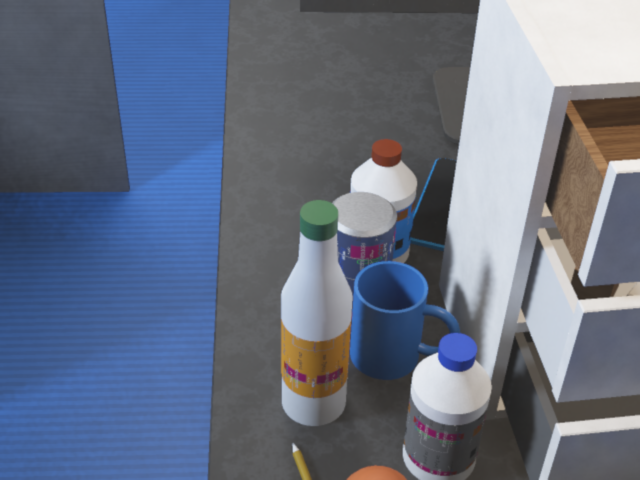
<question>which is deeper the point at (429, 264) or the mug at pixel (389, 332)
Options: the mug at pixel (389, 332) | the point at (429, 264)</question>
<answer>the point at (429, 264)</answer>
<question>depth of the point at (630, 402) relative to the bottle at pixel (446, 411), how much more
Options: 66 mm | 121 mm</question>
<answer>121 mm</answer>
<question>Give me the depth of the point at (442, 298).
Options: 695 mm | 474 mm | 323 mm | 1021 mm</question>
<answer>1021 mm</answer>
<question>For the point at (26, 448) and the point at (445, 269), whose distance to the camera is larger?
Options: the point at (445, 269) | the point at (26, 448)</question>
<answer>the point at (26, 448)</answer>
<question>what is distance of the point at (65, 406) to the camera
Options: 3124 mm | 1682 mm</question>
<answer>1682 mm</answer>
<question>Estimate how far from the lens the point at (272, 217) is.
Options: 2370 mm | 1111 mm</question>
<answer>1111 mm</answer>
